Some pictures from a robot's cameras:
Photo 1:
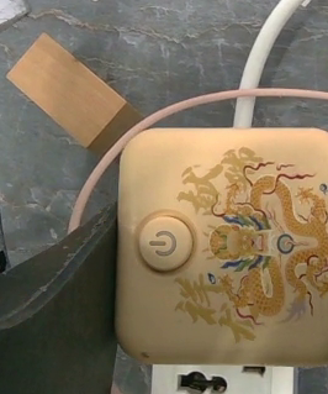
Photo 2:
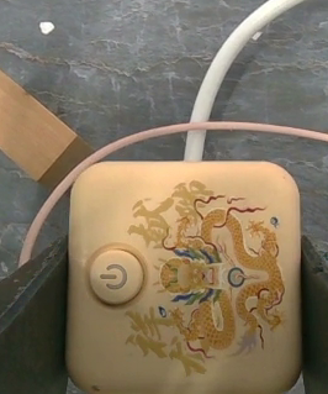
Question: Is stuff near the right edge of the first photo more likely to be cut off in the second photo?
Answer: no

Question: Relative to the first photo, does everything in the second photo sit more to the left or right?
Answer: left

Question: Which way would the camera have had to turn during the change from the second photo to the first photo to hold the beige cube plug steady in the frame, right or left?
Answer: right

